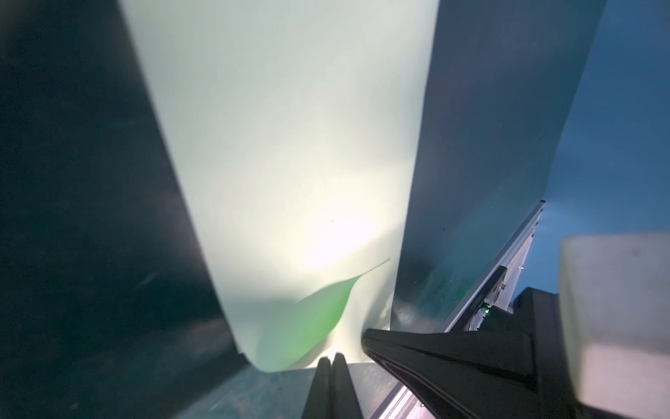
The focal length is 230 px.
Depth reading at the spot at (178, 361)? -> The spot at (178, 361) sits about 0.073m away.
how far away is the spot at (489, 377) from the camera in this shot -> About 0.110m.
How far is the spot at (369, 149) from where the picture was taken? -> The depth is 0.086m.
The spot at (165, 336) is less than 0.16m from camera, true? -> Yes.
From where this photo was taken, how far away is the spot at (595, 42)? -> 0.318m from the camera.
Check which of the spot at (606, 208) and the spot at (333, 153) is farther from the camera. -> The spot at (606, 208) is the more distant one.
